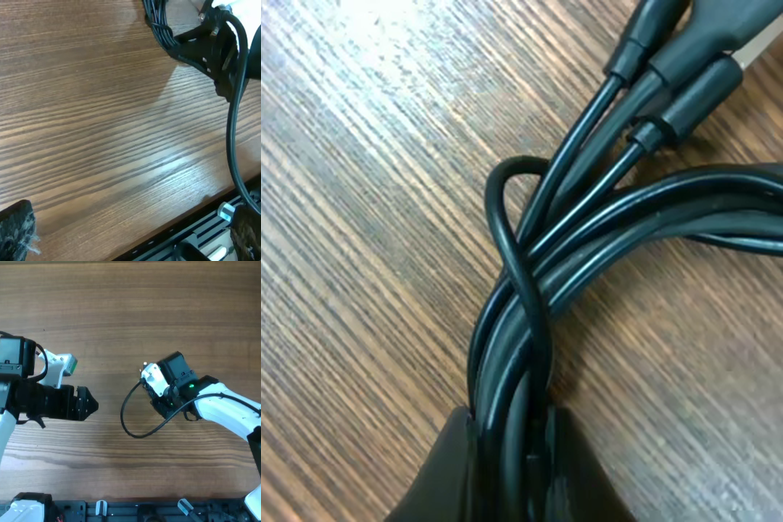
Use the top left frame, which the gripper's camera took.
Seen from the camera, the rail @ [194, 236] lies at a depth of 37.5 cm.
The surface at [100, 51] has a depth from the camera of 27.6 cm.
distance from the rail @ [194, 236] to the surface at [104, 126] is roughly 23.6 cm
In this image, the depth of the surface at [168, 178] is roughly 35.6 cm.
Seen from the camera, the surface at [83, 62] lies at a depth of 26.9 cm.
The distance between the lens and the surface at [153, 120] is 32.6 cm.
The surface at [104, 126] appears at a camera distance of 29.4 cm.
